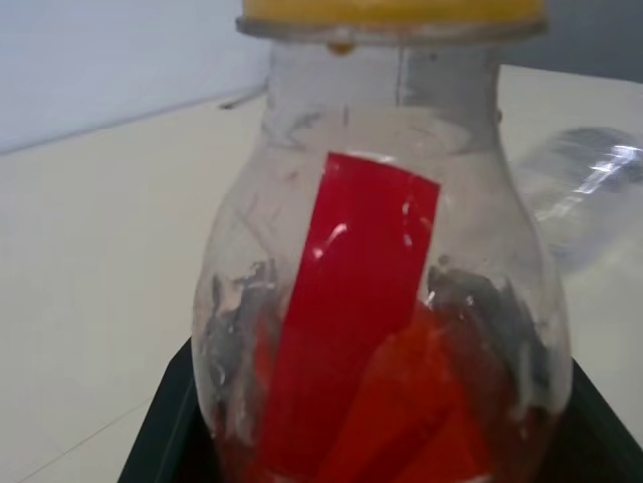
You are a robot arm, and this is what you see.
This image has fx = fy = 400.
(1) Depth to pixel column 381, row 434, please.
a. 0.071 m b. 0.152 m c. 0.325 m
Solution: a.
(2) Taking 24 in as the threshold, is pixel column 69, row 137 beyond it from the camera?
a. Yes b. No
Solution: b.
